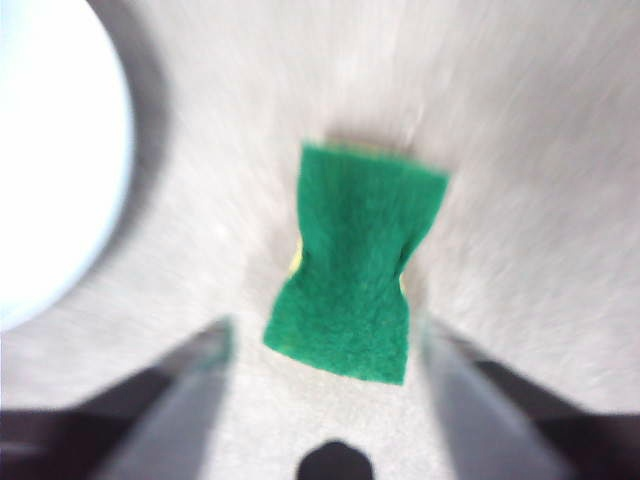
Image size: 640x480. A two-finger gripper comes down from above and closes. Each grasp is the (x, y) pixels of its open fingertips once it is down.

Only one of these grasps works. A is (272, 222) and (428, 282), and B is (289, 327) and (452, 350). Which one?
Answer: A

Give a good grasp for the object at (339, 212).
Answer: [[279, 246], [425, 277]]

